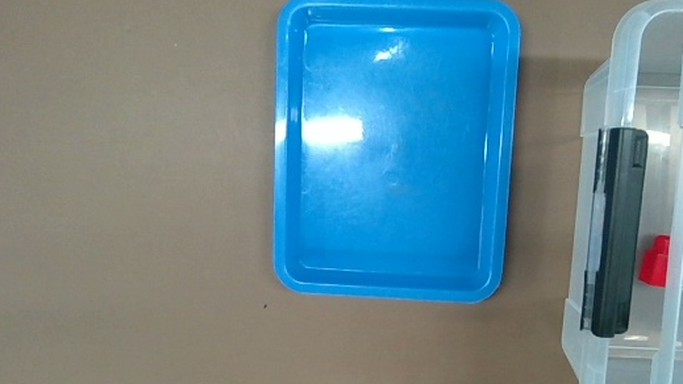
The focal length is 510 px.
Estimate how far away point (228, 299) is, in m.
0.633
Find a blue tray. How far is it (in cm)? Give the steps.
Location: (396, 88)
Opposite edges: (276, 143), (511, 151)
Size in the image = sqrt((511 - 276)^2 + (151 - 143)^2) = 235 px
Actual size: about 26.4 cm
Distance from the camera = focal length * actual size / size in the image = 510 * 26.4 / 235 = 57.3 cm
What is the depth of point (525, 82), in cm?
57.6
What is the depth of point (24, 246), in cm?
63.3
